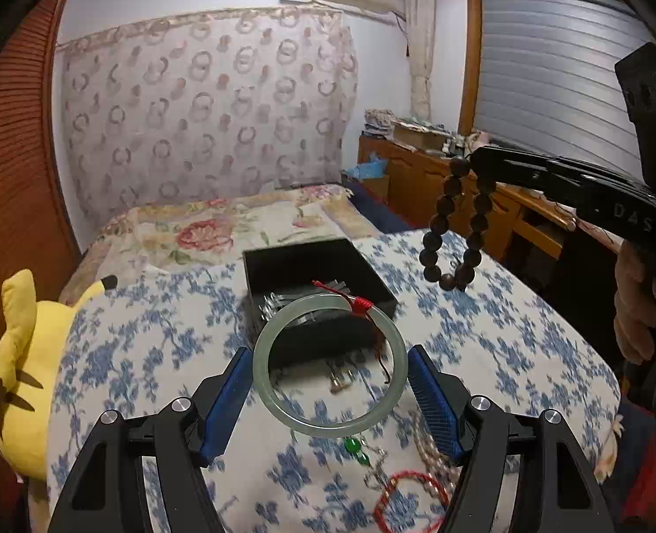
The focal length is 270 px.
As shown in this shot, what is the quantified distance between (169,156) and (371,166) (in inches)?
58.03

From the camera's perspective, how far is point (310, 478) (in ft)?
0.500

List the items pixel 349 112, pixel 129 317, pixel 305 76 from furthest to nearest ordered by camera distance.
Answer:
pixel 349 112 > pixel 305 76 > pixel 129 317

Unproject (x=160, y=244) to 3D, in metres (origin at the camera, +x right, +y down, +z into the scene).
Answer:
(-0.673, -0.098, 0.937)

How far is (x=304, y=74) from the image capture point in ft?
5.490

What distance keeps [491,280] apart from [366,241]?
218 mm

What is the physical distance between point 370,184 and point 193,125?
4.486 ft

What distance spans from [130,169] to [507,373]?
87.56 inches

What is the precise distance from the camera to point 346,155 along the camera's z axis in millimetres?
2233

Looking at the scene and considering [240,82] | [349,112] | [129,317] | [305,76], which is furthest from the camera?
[349,112]

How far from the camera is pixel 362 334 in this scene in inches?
9.74

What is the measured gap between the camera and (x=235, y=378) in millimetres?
91

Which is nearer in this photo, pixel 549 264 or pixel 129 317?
pixel 129 317

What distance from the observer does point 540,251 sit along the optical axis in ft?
3.683

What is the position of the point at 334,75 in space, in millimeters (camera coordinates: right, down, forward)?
(46, -1520, 1748)

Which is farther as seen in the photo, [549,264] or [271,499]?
[549,264]

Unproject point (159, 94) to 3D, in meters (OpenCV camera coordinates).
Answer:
(-1.164, -1.215, 1.312)

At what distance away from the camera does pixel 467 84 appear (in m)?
1.447

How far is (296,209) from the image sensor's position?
1.245 metres

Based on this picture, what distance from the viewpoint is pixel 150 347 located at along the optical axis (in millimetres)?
237

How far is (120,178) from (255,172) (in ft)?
3.543

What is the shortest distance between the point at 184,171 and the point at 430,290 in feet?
6.433

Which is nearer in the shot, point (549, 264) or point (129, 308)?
point (129, 308)
